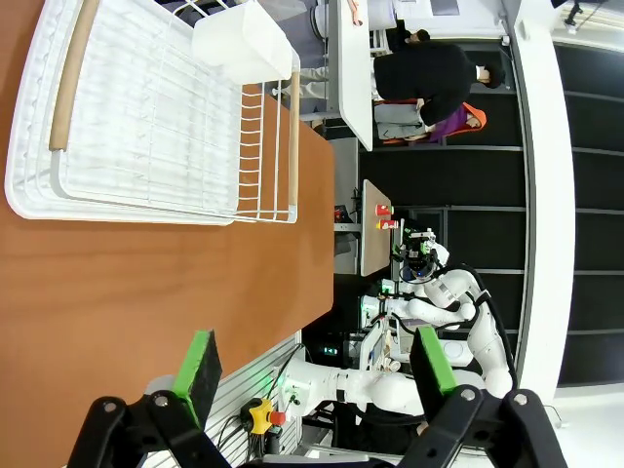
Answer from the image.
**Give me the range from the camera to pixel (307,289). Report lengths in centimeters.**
Maybe 101.9 cm.

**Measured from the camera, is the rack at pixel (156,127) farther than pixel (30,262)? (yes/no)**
Yes.

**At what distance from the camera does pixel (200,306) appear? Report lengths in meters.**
The depth is 0.556 m.

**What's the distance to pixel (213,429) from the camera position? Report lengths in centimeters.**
The depth is 70.4 cm.

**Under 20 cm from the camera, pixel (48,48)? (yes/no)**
No.

